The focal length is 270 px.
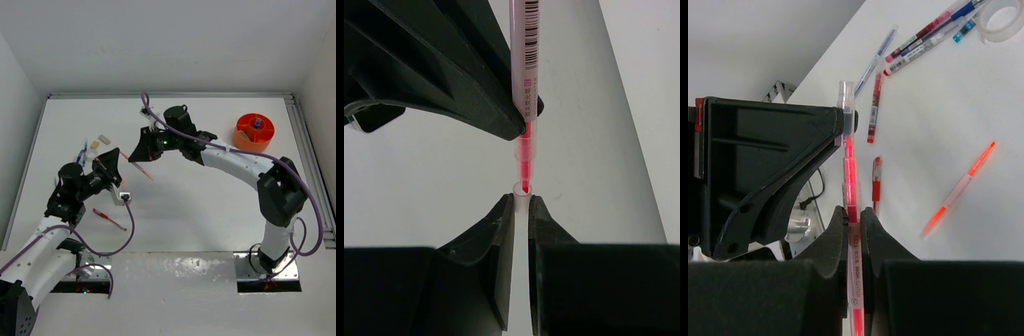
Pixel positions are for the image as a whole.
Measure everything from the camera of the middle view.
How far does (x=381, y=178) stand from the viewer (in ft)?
2.231

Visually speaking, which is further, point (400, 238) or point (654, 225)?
point (400, 238)

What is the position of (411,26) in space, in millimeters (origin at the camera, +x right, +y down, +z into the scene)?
(-34, -48, 96)

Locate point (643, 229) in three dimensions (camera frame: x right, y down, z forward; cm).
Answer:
(32.1, 15.0, 64.3)

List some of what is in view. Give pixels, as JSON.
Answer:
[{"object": "clear cap", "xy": [520, 191]}]

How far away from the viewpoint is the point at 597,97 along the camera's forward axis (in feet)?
2.039

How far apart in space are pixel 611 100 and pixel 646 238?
1.134 ft

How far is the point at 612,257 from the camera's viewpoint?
34 mm

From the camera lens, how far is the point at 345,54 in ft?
0.420

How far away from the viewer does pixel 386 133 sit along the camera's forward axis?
2.183ft

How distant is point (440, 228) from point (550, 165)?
309mm

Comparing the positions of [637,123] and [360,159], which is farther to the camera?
[360,159]

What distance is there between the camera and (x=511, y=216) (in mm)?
122

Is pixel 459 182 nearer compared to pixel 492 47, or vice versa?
pixel 492 47

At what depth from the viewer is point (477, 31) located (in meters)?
0.109

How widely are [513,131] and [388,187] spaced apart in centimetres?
64.7

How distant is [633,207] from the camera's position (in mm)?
640

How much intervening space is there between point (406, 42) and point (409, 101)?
2.9cm
